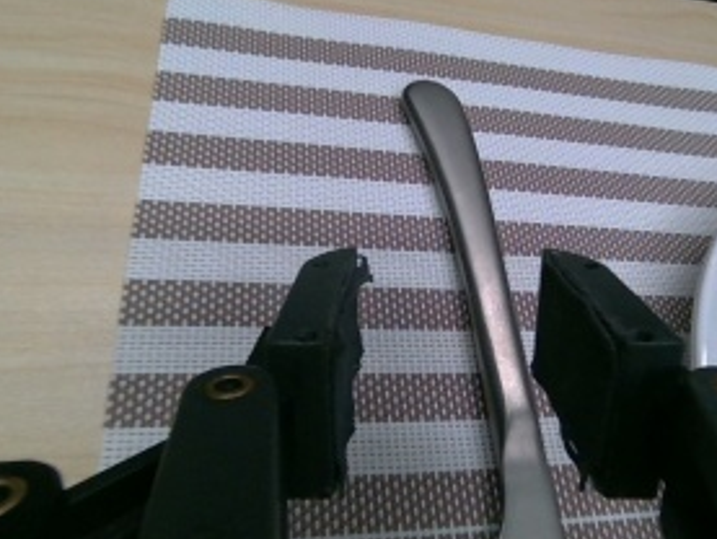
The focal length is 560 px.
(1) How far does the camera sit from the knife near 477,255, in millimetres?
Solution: It's roughly 146mm from the lens.
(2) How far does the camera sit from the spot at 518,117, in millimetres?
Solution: It's roughly 182mm from the lens.
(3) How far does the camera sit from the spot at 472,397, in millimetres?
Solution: It's roughly 132mm from the lens.
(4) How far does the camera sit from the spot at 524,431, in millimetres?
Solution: It's roughly 127mm from the lens.
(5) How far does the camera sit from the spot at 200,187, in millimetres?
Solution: It's roughly 150mm from the lens.
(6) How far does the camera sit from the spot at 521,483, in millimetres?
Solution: It's roughly 122mm from the lens.
